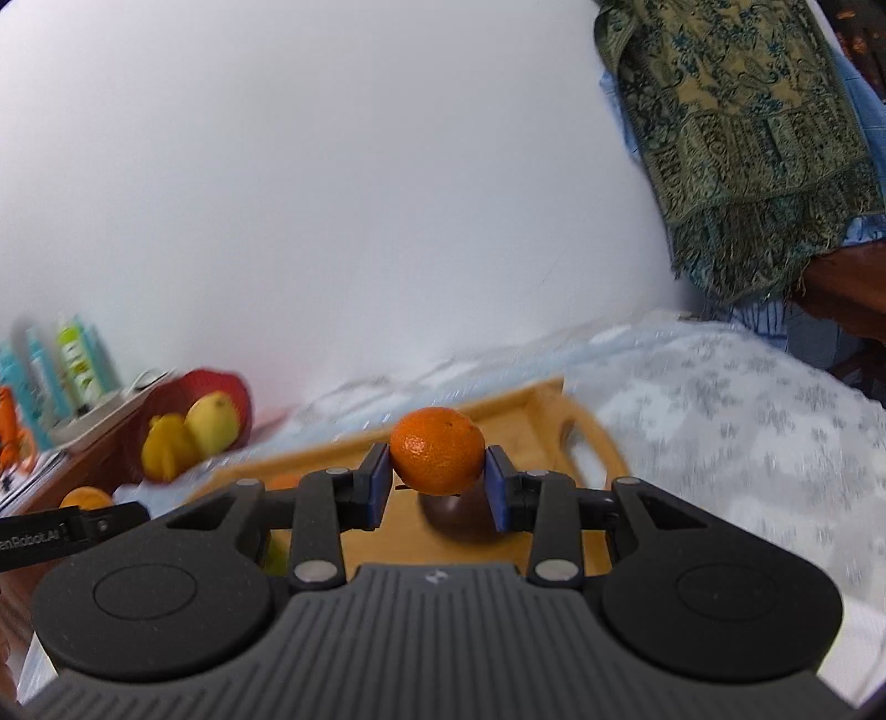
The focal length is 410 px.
(1) From this photo, how wide is the small bright tangerine at (438, 451)? (in m) Leave out the unit.
Solution: 0.032
(2) Estimate, in the real 3D scene, the distance from the small bright tangerine at (438, 451) to the red bowl at (173, 396). (in m) Leave out the unit.
Solution: 0.604
